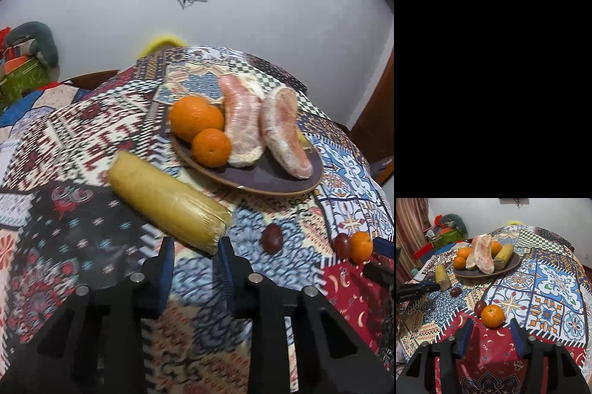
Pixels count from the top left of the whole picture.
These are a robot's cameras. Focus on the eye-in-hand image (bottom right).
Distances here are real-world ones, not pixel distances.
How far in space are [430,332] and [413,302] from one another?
0.135 m

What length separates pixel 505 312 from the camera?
5.80 inches

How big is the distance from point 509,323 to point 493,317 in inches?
1.21

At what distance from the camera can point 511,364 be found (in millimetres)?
91

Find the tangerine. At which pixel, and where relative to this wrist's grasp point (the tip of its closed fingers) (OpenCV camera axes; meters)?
(493, 313), offset (0.002, -0.015, -0.005)

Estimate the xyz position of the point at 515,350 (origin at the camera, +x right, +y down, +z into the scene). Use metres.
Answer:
(0.028, 0.071, 0.105)

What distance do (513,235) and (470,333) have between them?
516 millimetres

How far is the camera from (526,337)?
0.251 feet

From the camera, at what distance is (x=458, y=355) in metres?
0.058

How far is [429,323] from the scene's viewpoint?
0.473 ft

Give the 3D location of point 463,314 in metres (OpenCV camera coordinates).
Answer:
(-0.052, 0.032, 0.154)

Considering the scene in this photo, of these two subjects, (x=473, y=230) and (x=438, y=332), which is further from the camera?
(x=473, y=230)

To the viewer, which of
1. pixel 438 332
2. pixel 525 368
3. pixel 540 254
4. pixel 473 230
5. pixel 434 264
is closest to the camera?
pixel 525 368

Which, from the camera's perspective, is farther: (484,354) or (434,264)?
(434,264)

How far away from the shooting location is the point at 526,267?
217 millimetres

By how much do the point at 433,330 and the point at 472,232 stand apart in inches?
69.25

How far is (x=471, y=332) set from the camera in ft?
0.327

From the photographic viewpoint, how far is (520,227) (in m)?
0.453
